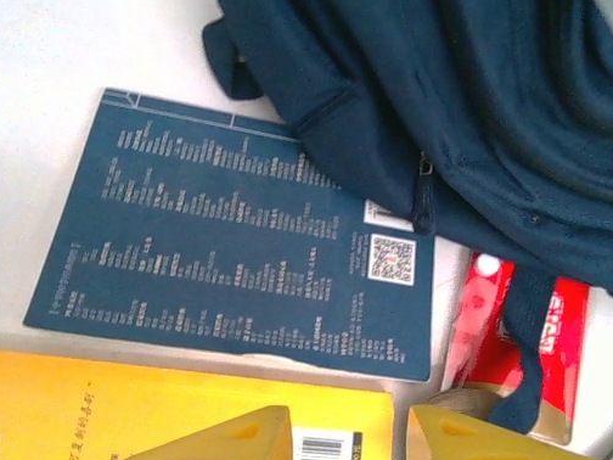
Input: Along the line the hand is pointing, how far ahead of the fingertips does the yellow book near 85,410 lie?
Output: 80 millimetres
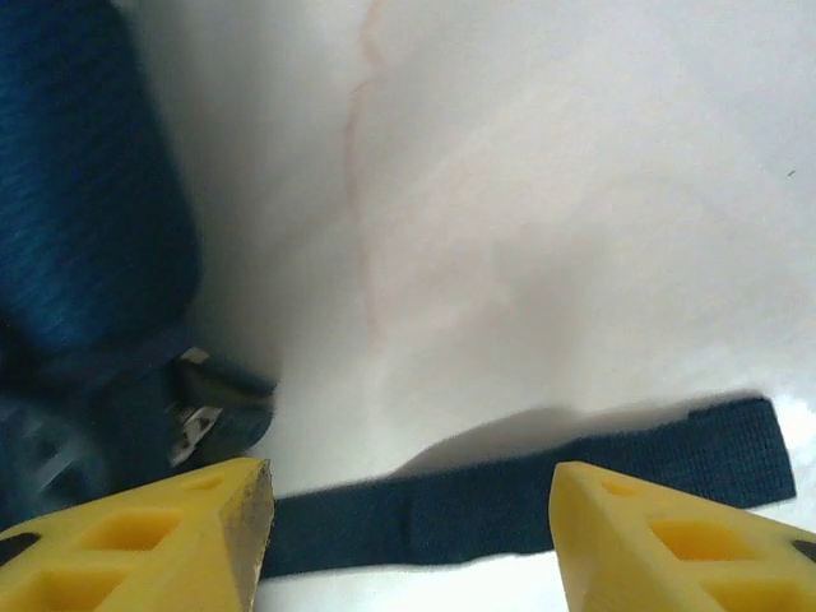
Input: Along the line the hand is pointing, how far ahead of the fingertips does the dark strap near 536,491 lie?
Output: 27 millimetres
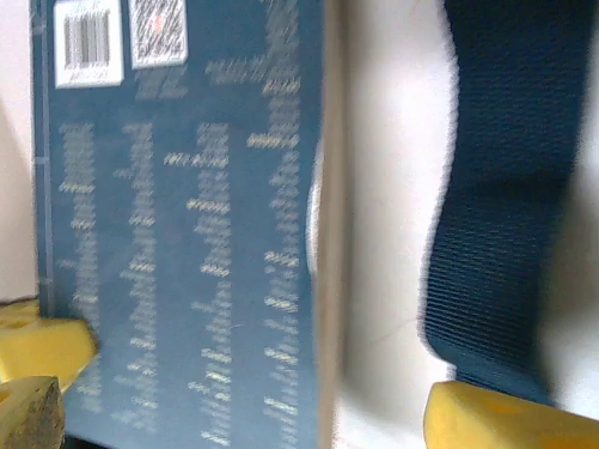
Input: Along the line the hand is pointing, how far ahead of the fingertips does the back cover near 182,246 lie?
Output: 70 millimetres
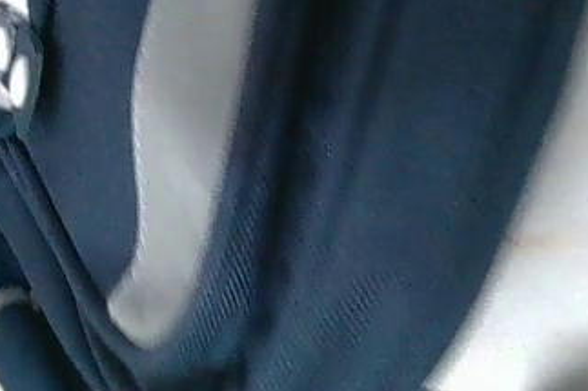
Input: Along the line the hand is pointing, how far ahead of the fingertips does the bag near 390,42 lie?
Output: 19 millimetres
